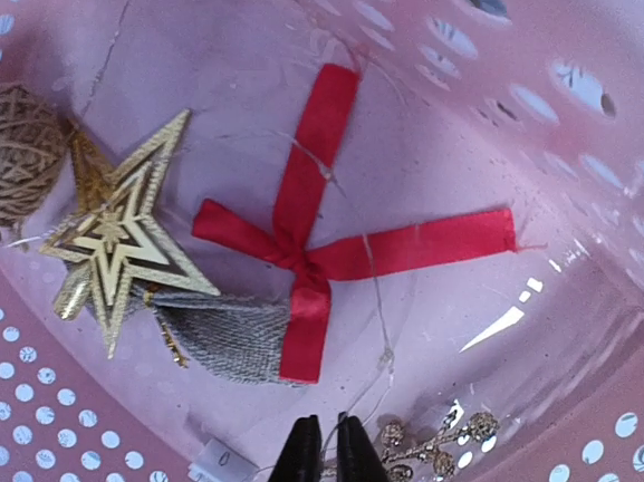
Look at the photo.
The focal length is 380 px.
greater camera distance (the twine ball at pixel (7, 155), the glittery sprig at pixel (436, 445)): The glittery sprig.
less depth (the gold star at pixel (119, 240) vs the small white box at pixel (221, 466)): The gold star.
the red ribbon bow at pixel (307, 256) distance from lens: 11.6cm.
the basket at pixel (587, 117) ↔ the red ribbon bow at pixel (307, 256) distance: 8.8cm.
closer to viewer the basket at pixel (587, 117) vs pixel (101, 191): The basket at pixel (587, 117).
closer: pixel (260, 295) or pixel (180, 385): Pixel (260, 295).
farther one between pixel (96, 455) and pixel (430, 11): Pixel (96, 455).
